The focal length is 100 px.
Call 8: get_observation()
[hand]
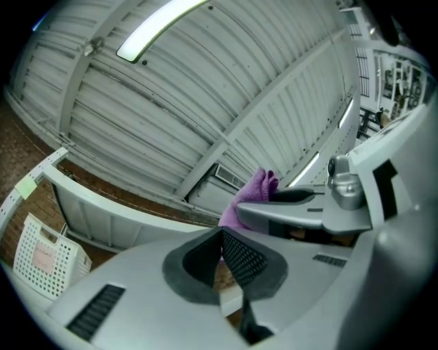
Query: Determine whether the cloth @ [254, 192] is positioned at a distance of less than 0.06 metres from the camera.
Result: no
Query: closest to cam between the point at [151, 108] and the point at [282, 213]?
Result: the point at [282, 213]
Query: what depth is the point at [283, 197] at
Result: about 0.124 metres
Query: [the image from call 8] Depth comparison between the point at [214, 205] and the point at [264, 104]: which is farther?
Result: the point at [214, 205]
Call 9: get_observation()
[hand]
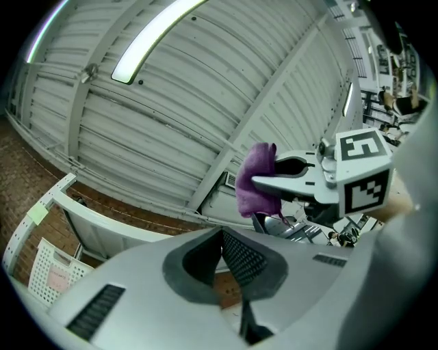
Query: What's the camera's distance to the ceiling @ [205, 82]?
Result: about 0.903 metres
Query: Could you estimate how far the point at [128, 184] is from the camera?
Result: about 1.208 metres
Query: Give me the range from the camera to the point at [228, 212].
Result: about 1.507 metres
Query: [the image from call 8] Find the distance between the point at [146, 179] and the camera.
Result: about 1.356 metres
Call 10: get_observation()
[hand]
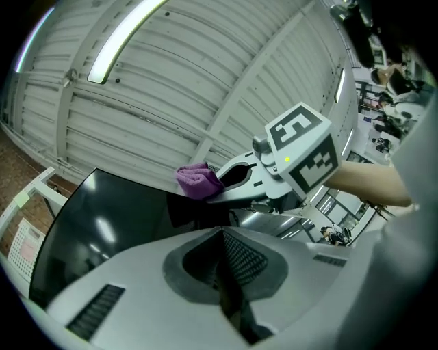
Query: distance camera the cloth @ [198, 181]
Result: about 0.127 metres
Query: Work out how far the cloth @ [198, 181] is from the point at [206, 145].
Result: about 1.046 metres
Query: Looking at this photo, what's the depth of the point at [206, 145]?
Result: about 1.107 metres
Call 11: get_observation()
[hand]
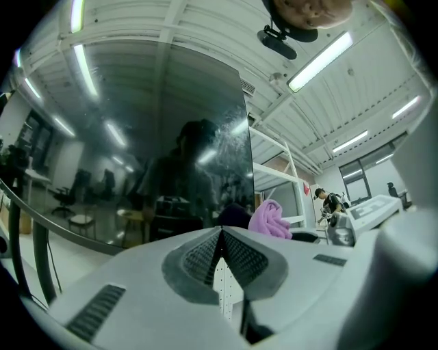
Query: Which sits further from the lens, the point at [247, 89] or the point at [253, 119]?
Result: the point at [253, 119]
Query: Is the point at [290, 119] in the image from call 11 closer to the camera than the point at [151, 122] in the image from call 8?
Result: no
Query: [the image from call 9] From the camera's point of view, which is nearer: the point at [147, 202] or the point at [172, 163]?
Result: the point at [147, 202]
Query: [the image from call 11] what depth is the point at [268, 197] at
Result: about 1.395 metres
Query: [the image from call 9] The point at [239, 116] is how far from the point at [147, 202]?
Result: about 1.542 metres
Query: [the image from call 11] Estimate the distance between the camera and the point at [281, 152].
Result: about 1.217 metres
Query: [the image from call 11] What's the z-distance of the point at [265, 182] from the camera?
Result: about 1.086 metres
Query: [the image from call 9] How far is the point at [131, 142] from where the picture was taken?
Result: about 0.997 metres
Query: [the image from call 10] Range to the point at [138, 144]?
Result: about 1.047 metres
